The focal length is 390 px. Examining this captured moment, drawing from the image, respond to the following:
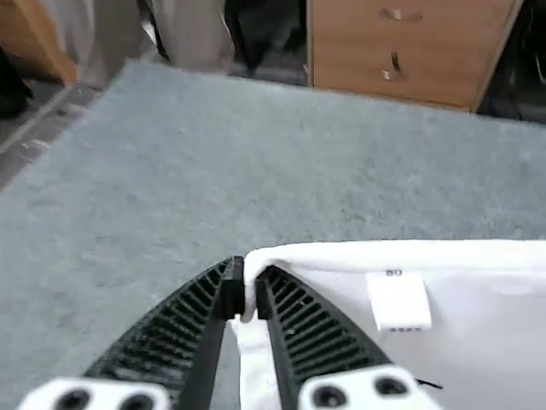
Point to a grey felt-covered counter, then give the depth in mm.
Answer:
(257, 163), 421 mm

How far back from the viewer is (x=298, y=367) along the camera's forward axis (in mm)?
82

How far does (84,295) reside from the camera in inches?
14.29

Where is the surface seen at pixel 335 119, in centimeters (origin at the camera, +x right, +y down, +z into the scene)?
(8.3, -9.2, 43.9)

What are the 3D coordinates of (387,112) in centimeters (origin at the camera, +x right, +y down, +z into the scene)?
(13.9, -9.8, 43.1)

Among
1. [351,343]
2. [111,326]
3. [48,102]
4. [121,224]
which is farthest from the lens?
[48,102]

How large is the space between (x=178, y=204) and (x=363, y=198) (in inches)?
7.44

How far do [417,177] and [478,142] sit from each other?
0.07 metres

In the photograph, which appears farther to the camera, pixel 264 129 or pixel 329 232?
pixel 264 129

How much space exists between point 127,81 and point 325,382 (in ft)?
1.83

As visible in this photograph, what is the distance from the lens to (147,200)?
0.42 meters

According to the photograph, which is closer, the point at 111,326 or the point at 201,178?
the point at 111,326

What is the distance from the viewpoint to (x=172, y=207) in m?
0.41

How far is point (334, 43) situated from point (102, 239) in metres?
0.83

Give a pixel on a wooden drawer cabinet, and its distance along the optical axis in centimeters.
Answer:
(409, 43), 95.4 centimeters

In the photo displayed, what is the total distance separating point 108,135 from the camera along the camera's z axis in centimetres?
49.0

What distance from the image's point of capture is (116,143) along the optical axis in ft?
1.57

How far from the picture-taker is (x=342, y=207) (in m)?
0.37

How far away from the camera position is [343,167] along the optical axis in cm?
39.7
